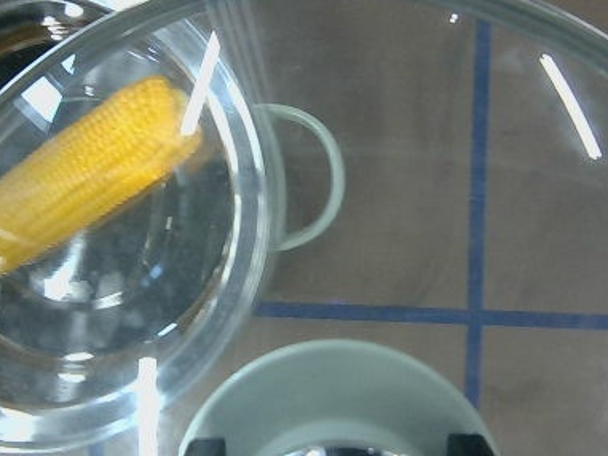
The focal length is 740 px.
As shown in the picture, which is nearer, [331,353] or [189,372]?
[331,353]

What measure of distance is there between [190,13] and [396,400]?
115 mm

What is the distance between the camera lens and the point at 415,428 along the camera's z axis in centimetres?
15.0

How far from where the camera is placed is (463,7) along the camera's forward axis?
190 mm

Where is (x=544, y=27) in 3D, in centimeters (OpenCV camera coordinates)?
(6.2, -5.2, 19.0)

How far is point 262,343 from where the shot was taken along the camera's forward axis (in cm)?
49.1

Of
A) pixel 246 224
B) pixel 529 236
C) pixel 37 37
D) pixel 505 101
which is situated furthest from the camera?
pixel 529 236

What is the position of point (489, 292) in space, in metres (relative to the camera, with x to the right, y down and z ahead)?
(0.122, 0.043, 0.494)

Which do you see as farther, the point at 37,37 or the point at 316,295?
the point at 316,295

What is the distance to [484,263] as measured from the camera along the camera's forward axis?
0.49m

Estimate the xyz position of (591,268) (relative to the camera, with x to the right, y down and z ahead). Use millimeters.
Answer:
(188, 26, 490)

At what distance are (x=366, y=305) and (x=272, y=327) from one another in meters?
0.07

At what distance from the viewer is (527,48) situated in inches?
7.67

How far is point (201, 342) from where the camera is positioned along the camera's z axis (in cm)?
35.7

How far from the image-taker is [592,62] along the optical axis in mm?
192

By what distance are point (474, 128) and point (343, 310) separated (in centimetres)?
14.7

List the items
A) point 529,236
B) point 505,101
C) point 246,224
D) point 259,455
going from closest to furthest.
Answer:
point 259,455, point 246,224, point 505,101, point 529,236

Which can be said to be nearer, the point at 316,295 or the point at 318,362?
the point at 318,362

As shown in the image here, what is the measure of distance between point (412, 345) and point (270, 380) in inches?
13.85

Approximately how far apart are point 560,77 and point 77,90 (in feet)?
0.44

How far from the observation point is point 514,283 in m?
0.49

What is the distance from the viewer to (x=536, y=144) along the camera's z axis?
1.512 feet

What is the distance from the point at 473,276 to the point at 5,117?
0.36 metres
